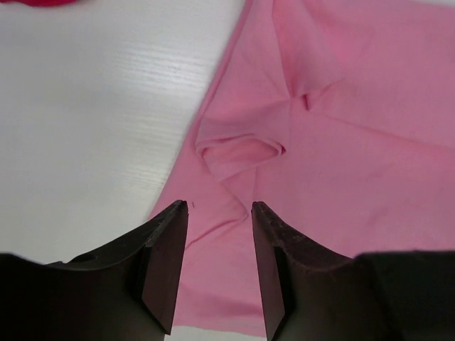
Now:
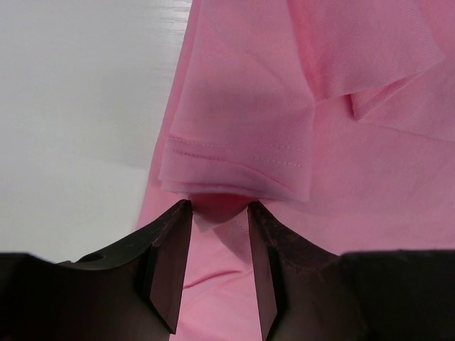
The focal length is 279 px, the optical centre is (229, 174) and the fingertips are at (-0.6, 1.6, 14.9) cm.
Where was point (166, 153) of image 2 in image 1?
[202, 125]
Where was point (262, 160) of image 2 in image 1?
[260, 134]
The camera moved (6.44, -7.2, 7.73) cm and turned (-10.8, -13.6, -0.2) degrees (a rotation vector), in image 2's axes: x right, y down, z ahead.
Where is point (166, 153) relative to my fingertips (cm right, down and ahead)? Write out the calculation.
Same point in image 1: (202, 125)
Lens distortion: small
Without the rotation = (202, 125) rotated by (10.8, 13.6, 0.2) degrees = (269, 68)
Shift in x = 269 - 166 = 103 px
Pixels from centre = 269 - 229 = 40 px
Depth = (focal length * move right - pixels from centre * move ahead) / shift = (279 * 6.44 - 40 * 7.73) / 103 = (1796.76 - 309.2) / 103 = 1487.56 / 103 = 14.4 cm
Right of the camera = (x - centre x) * depth / focal length = (166 - 229) * 14.4 / 279 = -3.3 cm
Down from the camera = (y - centre y) * depth / focal length = (153 - 174) * 14.4 / 279 = -1.1 cm
Offset = (right, down, depth) - fingertips = (-3.3, -1.1, 14.4) - (-0.6, 1.6, 14.9) = (-2.7, -2.7, -0.5) cm
Between the fingers? no
